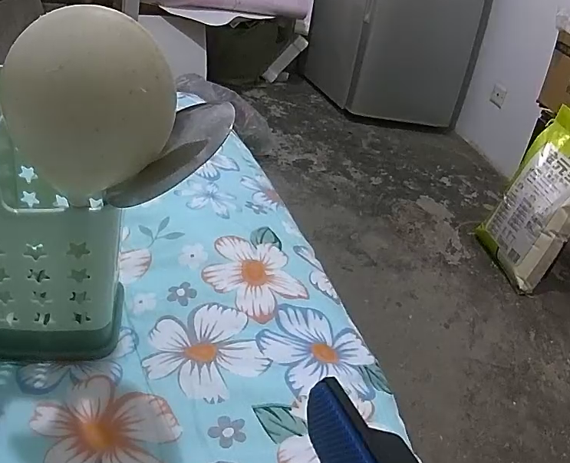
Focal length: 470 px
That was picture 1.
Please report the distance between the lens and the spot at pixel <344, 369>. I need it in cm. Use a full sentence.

From where the picture was taken, the spot at pixel <344, 369> is about 26.8 cm away.

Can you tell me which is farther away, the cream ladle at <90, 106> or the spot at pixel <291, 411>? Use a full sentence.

Out of the cream ladle at <90, 106> and the spot at pixel <291, 411>, the one further from the camera is the spot at pixel <291, 411>.

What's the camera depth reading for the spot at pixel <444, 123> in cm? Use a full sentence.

The range from the camera to the spot at pixel <444, 123> is 220.3 cm.

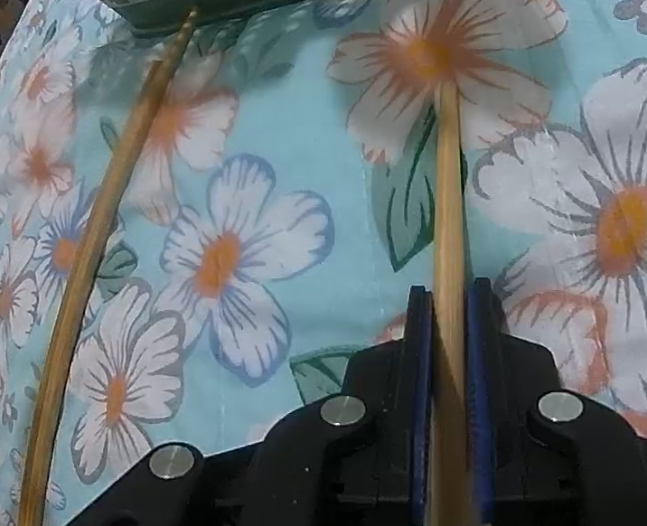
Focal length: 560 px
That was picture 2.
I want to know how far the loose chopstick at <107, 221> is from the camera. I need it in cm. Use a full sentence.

The loose chopstick at <107, 221> lies at roughly 20.7 cm from the camera.

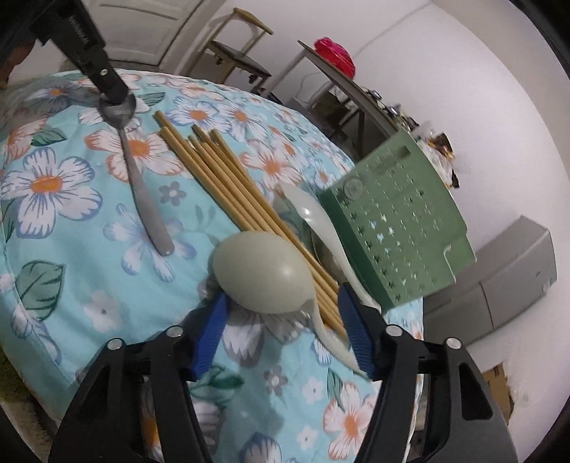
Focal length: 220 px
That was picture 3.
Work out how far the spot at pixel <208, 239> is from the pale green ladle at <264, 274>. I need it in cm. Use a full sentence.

In the real scene, the spot at pixel <208, 239> and the pale green ladle at <264, 274> are separated by 4.4 cm, point to point.

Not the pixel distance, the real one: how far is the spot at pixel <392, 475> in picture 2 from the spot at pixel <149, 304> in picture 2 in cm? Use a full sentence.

The spot at pixel <392, 475> in picture 2 and the spot at pixel <149, 304> in picture 2 are 12.5 cm apart.

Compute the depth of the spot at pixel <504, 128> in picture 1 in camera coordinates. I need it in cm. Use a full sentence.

The spot at pixel <504, 128> in picture 1 lies at roughly 199.7 cm from the camera.

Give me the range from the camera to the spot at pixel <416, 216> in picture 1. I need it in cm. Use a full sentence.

The spot at pixel <416, 216> in picture 1 lies at roughly 149.2 cm from the camera.

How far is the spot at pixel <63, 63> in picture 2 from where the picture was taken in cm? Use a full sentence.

The range from the camera to the spot at pixel <63, 63> in picture 2 is 27.3 cm.

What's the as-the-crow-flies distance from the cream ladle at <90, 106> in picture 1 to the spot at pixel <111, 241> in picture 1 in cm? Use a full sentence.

The Euclidean distance from the cream ladle at <90, 106> in picture 1 to the spot at pixel <111, 241> in picture 1 measures 8.7 cm.

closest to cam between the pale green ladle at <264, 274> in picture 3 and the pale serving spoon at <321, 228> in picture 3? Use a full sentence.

Out of the pale green ladle at <264, 274> in picture 3 and the pale serving spoon at <321, 228> in picture 3, closest to the camera is the pale green ladle.

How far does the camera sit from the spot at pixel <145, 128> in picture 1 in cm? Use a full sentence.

Measured from the camera, the spot at pixel <145, 128> in picture 1 is 13.2 cm away.

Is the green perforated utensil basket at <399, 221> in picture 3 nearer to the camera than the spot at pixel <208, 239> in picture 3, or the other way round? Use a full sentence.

From the camera's viewpoint, the closer of the spot at pixel <208, 239> in picture 3 and the green perforated utensil basket at <399, 221> in picture 3 is the spot at pixel <208, 239> in picture 3.

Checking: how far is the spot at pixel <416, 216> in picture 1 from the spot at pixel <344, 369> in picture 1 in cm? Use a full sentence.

The spot at pixel <344, 369> in picture 1 lies at a distance from the spot at pixel <416, 216> in picture 1 of about 129.2 cm.

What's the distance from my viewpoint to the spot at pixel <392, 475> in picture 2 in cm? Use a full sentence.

The depth of the spot at pixel <392, 475> in picture 2 is 7.6 cm.

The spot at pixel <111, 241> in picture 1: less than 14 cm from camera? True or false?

False.

